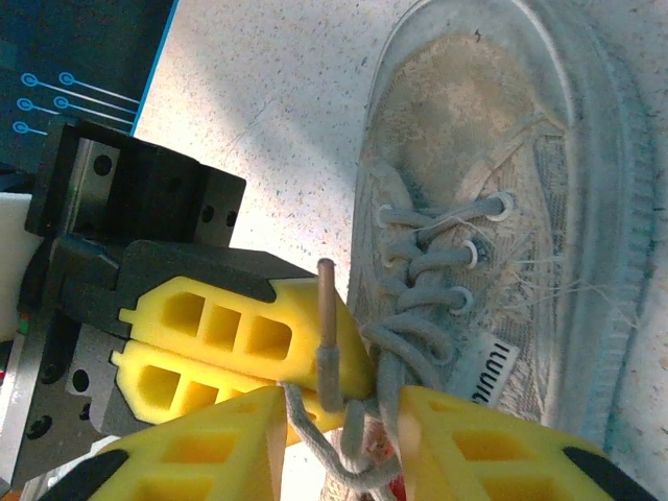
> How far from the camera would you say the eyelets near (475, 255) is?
122 millimeters
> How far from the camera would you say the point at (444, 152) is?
148 millimeters
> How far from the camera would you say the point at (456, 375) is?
123 millimeters
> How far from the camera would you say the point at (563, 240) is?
111 millimeters
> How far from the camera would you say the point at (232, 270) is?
101 millimeters
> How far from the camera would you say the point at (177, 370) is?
105 millimeters
